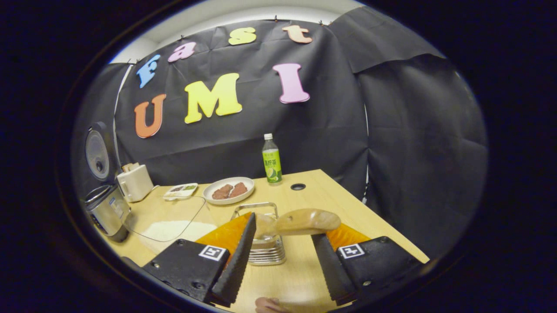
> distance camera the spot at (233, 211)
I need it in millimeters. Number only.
369
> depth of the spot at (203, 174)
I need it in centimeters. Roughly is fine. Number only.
71
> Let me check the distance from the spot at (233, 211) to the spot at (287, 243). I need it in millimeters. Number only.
204
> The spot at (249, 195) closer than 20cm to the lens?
No
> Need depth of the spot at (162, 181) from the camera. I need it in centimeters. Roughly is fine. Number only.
65
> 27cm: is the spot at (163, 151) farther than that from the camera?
Yes
